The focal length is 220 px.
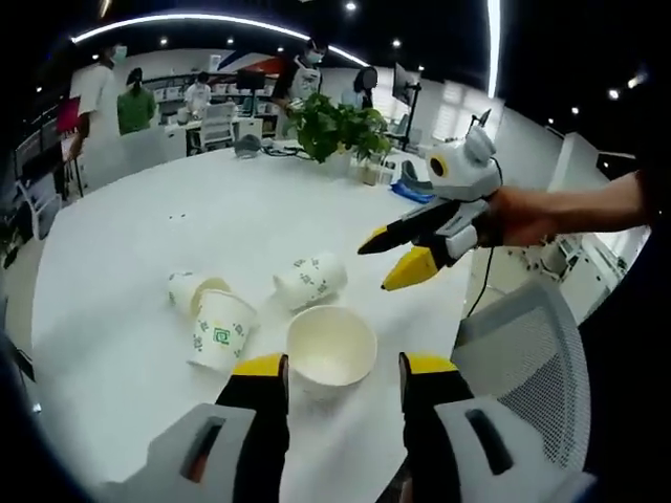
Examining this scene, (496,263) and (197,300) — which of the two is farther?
(496,263)

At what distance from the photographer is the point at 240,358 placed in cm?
22.3

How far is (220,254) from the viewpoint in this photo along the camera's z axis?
35.9cm

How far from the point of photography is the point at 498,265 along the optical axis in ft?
7.373

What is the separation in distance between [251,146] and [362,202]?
0.595m

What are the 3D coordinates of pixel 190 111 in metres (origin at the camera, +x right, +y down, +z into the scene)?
(-2.361, -2.200, 2.348)

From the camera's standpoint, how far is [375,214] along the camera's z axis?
1.969 feet

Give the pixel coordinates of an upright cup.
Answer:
(331, 348)

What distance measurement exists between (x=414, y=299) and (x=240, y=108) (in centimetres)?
449.2

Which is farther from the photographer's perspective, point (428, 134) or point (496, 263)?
point (428, 134)

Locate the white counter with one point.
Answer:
(135, 211)

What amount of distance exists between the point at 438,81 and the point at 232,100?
15.830 ft

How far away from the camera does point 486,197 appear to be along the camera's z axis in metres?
0.204

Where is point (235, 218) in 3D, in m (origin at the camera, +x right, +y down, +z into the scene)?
(-0.238, -0.075, 0.458)

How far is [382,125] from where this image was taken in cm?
70.0

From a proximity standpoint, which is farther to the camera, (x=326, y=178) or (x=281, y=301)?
(x=326, y=178)

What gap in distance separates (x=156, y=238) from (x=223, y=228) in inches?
6.33

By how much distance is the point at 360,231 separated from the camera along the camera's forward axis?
511 millimetres

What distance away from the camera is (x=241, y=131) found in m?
2.488
